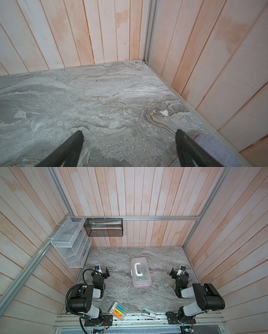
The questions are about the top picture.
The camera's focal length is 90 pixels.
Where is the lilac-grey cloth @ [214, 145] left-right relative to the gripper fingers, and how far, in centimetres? right by 14.5 cm
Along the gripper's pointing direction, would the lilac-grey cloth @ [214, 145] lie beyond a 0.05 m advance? no
